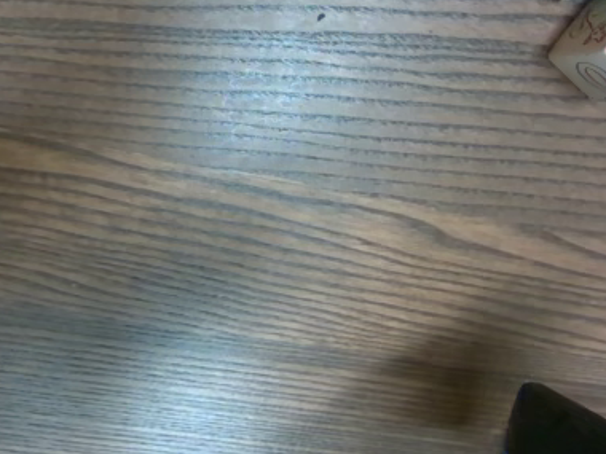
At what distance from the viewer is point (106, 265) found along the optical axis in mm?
206

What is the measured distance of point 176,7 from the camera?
0.190 metres

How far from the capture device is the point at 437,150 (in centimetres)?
23.1

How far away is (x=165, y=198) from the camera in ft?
0.676

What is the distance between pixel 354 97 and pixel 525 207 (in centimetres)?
9.6

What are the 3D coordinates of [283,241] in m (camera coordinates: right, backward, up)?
(-0.009, -0.223, -0.006)

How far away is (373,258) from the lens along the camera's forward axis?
0.236 meters

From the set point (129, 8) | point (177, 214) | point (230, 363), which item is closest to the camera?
point (129, 8)

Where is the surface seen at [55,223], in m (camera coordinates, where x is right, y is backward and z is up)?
(-0.100, -0.197, 0.001)

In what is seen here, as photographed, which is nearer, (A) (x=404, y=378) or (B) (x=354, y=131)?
(B) (x=354, y=131)

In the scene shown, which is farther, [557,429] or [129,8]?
[129,8]

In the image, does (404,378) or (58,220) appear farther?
(404,378)

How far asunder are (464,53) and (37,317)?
0.209m

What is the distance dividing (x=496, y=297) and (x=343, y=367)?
0.079 meters

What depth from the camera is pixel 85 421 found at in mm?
220

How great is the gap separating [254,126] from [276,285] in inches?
2.73

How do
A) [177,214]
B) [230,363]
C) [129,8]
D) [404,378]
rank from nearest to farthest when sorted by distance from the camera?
1. [129,8]
2. [177,214]
3. [230,363]
4. [404,378]

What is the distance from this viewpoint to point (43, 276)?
20.1cm

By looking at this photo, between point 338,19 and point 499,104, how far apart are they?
7.9 cm

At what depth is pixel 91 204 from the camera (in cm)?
19.9

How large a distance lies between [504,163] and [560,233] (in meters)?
0.046

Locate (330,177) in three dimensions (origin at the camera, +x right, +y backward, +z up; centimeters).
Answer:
(1.1, -22.2, 2.1)

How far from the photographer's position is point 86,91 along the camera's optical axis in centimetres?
18.9
